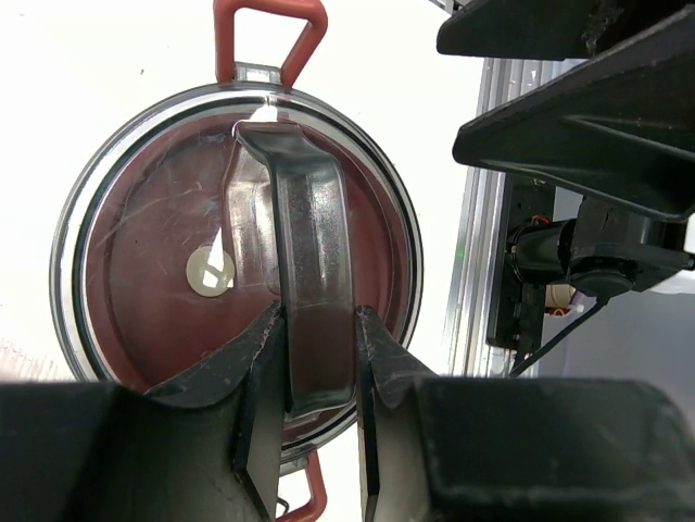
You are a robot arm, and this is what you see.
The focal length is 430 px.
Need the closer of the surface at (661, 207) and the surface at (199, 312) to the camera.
the surface at (661, 207)
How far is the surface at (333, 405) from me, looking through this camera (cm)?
13.8 cm
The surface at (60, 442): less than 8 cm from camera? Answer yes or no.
yes
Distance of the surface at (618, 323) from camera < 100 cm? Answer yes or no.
yes
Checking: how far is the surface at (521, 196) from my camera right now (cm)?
45.2 cm
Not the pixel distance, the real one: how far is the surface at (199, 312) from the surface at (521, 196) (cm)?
38.7 cm
